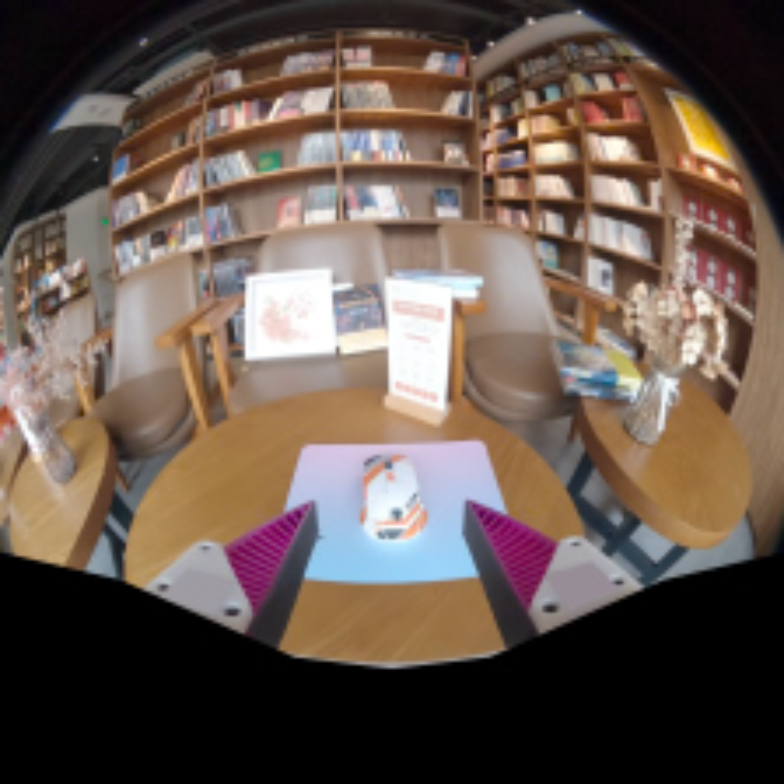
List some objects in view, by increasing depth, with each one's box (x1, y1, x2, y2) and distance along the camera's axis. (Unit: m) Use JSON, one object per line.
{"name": "blue pink mouse pad", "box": [287, 441, 508, 584], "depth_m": 0.380}
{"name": "white sign with wooden base", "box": [385, 276, 452, 427], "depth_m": 0.415}
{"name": "brown leather chair", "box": [84, 256, 210, 462], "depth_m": 0.682}
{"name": "white framed picture", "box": [245, 270, 336, 360], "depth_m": 0.900}
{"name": "book", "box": [332, 284, 388, 354], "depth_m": 0.926}
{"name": "brown leather chair", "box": [438, 224, 612, 420], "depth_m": 0.951}
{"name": "brown leather chair", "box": [192, 224, 388, 416], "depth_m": 0.967}
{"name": "book", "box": [259, 150, 280, 172], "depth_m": 1.386}
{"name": "book", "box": [276, 196, 301, 228], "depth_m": 1.659}
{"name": "book", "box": [434, 189, 462, 217], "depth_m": 1.680}
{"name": "book", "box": [588, 256, 616, 294], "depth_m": 1.806}
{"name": "book", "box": [536, 238, 560, 270], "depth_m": 2.411}

